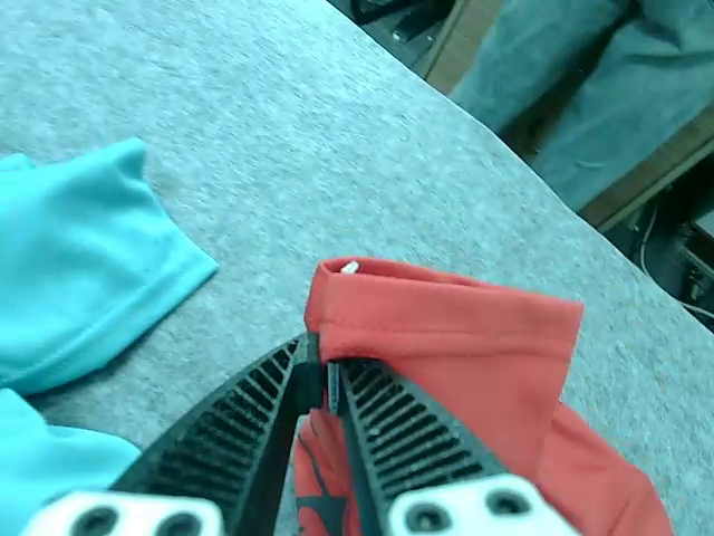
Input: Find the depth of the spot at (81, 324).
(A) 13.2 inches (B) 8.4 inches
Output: B
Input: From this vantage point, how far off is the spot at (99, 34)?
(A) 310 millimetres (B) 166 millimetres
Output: A
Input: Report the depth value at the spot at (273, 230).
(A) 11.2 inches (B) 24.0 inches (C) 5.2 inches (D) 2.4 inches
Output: A
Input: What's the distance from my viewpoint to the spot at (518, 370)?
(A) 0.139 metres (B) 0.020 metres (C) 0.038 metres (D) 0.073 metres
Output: A
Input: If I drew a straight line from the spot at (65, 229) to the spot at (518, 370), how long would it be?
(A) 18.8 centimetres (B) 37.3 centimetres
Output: A
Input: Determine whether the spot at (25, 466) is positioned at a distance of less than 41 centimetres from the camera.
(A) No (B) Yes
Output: B
